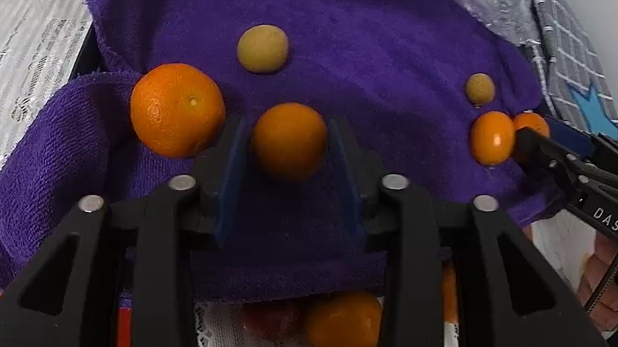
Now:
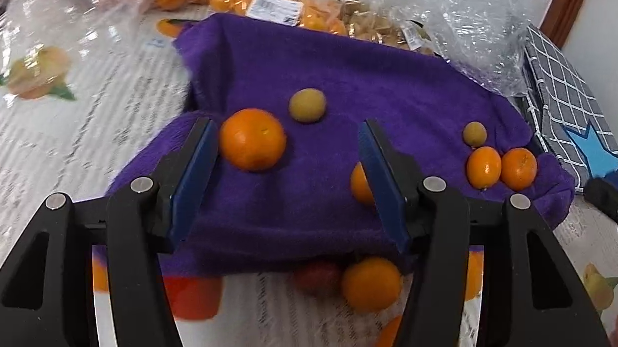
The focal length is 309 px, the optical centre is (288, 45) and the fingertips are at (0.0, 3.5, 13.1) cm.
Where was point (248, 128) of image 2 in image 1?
[167, 99]
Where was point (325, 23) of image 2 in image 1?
out of view
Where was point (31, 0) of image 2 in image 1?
out of view
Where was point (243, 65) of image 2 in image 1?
out of view
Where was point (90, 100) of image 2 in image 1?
out of view
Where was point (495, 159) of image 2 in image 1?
[507, 128]
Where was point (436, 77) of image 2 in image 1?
[434, 10]
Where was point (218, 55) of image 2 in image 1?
out of view
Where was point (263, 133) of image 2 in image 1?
[190, 104]
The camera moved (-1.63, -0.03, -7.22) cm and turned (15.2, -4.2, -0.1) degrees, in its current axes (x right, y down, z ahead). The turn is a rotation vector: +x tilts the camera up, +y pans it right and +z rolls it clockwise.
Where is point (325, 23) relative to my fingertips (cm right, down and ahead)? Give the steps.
In image 1: out of view, so can't triangulate
Estimated depth ~ 35.0 cm
Right of the camera = (x - centre x) * depth / focal length = (325 - 288) * 35.0 / 309 = 4.2 cm
Down from the camera = (y - centre y) * depth / focal length = (23 - 45) * 35.0 / 309 = -2.5 cm
Offset = (right, down, depth) - fingertips = (4.2, -2.5, 35.0) - (0.0, 3.5, 13.1) = (4.2, -6.0, 21.9) cm
Between the fingers? no
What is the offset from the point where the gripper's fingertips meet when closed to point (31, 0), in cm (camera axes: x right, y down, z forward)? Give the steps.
In image 1: out of view, so can't triangulate
Estimated depth ~ 19.7 cm
Right of the camera ~ -22.3 cm
Down from the camera ~ -3.9 cm
Offset = (right, down, depth) - fingertips = (-22.3, -3.9, 19.7) - (0.0, 3.5, 13.1) = (-22.3, -7.4, 6.6) cm
Between the fingers? no
